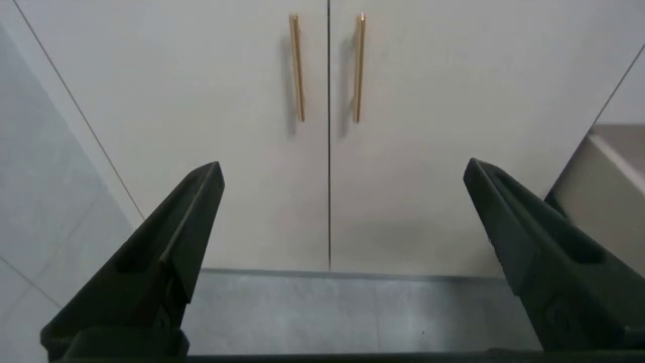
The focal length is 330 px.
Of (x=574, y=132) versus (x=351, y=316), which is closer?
(x=574, y=132)

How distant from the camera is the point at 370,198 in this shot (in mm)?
662

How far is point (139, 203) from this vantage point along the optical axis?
0.681 meters

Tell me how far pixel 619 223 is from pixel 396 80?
0.401 m

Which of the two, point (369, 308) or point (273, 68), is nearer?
point (273, 68)

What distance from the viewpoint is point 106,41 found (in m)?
0.453

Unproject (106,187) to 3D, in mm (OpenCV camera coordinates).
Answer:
(-420, 2, 645)

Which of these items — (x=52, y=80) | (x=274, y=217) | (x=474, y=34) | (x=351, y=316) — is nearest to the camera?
(x=474, y=34)

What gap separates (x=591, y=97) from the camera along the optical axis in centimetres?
49.3

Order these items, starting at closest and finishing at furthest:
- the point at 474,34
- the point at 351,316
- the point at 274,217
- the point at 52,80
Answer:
1. the point at 474,34
2. the point at 52,80
3. the point at 274,217
4. the point at 351,316

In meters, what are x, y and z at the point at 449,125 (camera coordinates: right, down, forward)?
(0.209, -0.098, 0.536)

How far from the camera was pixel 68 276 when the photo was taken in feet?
1.867

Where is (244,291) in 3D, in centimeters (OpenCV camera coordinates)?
(-21.8, 30.1, 94.5)

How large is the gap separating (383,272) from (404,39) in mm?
586

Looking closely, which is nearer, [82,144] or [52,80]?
[52,80]

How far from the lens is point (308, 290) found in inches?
37.39

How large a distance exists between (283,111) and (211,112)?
0.116m

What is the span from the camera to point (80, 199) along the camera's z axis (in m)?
0.587

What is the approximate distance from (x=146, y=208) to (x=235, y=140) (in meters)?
0.278

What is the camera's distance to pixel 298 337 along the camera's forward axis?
85.0cm

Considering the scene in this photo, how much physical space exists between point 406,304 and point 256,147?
0.629m

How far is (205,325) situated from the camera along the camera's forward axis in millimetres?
870

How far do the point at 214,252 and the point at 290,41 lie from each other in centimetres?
56.0
